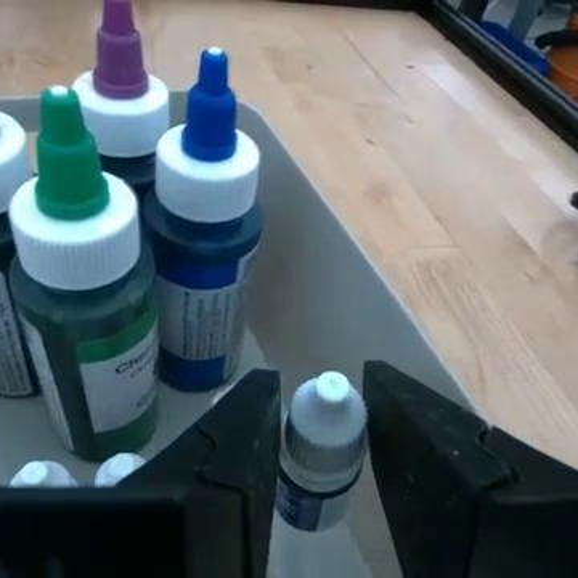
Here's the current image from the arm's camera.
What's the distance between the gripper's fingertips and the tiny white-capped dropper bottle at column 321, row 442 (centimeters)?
2.0
